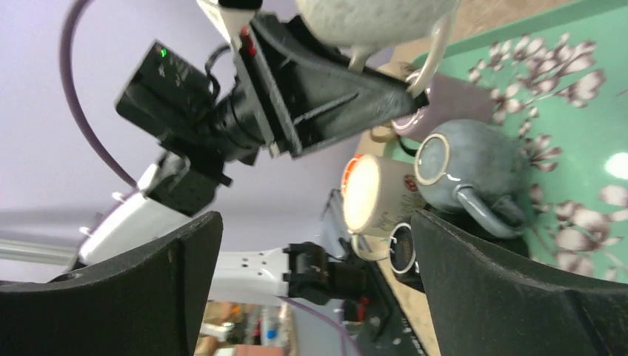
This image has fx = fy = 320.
Where should a highlight box go to cover the green tray near (x=563, y=114), right or left?
=> Right.
With the camera turning rightward, would whatever is at the centre of the current view leave the shot later or earlier than the mug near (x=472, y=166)?
=> Earlier.
